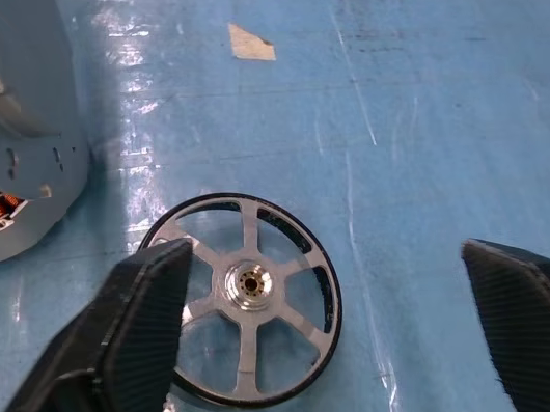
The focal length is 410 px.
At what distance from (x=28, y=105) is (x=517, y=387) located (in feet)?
0.485

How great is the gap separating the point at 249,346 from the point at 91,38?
0.185m

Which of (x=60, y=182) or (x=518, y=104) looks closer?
(x=60, y=182)

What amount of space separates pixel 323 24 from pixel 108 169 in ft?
0.536

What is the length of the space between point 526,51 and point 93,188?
0.297 meters

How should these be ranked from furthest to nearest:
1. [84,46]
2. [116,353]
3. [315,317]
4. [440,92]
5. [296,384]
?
1. [440,92]
2. [84,46]
3. [315,317]
4. [296,384]
5. [116,353]

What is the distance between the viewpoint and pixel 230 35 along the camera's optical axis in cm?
24.4

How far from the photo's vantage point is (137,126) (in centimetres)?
20.5

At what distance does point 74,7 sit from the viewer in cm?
23.2

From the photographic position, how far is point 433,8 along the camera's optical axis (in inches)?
11.43

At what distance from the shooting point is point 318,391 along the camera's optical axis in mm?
164

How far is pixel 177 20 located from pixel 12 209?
0.490 ft

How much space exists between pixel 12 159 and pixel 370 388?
0.516 ft

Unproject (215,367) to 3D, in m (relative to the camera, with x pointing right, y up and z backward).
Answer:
(-0.023, -0.064, -0.159)

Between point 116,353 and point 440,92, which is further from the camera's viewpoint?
point 440,92

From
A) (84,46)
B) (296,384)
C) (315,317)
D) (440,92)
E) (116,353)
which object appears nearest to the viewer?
(116,353)

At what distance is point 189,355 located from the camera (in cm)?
16.0

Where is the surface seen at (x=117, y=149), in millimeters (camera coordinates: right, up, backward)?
(-75, 27, -198)

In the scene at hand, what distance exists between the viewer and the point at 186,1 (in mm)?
250

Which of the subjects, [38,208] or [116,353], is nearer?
[116,353]

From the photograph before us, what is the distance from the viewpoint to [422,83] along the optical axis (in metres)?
0.254

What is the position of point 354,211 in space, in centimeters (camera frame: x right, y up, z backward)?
(4.0, -0.3, -20.5)

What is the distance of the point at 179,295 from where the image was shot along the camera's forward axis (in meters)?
0.090
